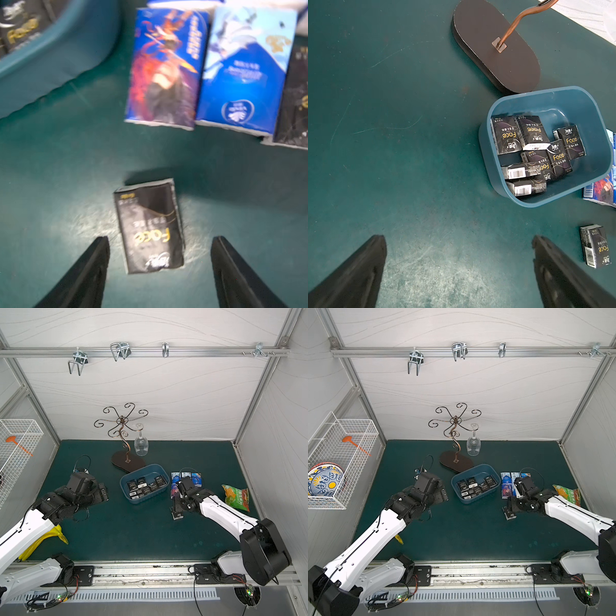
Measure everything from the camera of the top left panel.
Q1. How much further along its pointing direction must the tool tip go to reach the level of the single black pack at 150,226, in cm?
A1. around 3.4 cm

